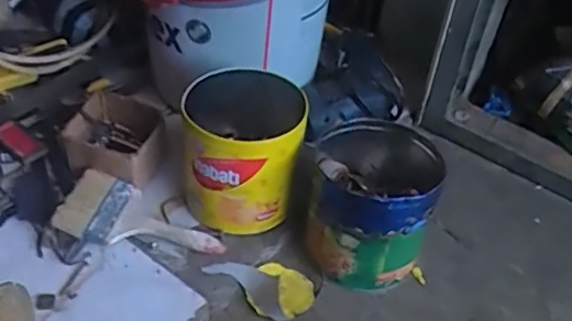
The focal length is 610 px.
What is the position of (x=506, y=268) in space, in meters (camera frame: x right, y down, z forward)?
(0.285, 0.140, 0.789)

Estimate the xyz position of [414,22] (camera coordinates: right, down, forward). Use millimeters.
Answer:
(233, -251, 1110)

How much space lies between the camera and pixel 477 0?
0.857 metres

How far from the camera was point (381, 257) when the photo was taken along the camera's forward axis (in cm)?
70.5

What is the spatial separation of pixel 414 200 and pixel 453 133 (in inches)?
13.95

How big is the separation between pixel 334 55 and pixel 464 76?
0.210 metres

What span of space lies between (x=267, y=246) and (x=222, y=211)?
8.0 cm

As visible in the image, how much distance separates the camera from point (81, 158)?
76.3 cm

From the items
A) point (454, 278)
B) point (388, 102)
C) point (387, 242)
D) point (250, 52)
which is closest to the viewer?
point (387, 242)

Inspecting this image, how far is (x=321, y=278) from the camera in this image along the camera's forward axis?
0.750 meters

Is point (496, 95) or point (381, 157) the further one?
point (496, 95)

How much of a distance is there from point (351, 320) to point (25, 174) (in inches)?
17.97

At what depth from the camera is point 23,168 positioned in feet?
2.610

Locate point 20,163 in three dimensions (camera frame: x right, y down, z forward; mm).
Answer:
(-346, 4, 794)

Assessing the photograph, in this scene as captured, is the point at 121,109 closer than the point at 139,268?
No

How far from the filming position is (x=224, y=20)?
79.7cm

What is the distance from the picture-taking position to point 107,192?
2.454 ft

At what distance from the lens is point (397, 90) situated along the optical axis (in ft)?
2.995

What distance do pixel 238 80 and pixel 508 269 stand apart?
1.399ft

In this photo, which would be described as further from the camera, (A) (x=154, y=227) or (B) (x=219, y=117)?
(B) (x=219, y=117)

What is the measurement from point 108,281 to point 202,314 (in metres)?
0.116

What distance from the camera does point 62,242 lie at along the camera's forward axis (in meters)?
0.721

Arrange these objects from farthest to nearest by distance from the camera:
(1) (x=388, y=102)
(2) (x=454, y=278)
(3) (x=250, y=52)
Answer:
(1) (x=388, y=102) > (3) (x=250, y=52) > (2) (x=454, y=278)
